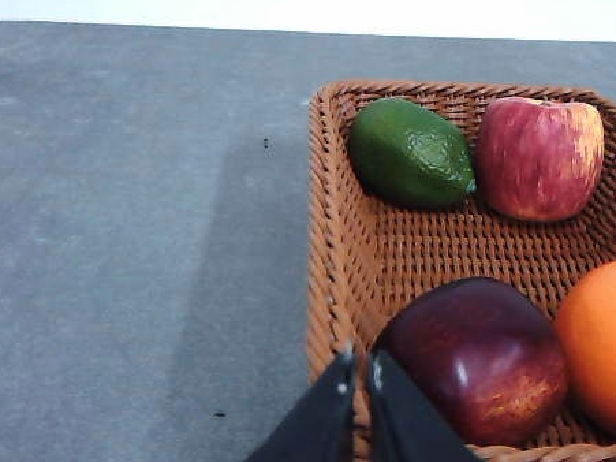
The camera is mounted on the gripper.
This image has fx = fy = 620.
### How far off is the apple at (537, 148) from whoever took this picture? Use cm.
33.0cm.

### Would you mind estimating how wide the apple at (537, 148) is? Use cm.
6.9cm.

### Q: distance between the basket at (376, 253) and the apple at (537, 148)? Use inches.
4.0in.

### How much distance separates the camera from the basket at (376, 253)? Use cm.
33.2cm.

